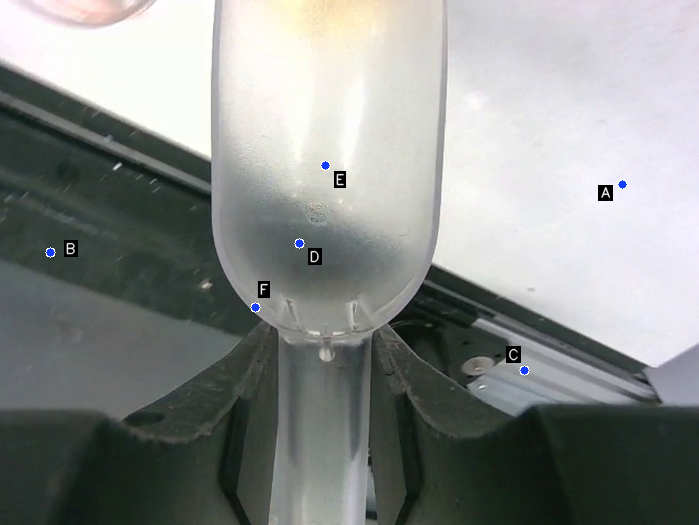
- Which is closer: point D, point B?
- The closer one is point D.
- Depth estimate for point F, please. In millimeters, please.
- Depth: 123 mm.
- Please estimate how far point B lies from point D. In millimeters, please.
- Best guess: 327 mm.
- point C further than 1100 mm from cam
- No
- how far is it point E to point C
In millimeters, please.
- Just about 437 mm.
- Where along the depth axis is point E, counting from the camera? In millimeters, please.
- The depth is 114 mm.
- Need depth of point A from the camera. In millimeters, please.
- About 335 mm from the camera.
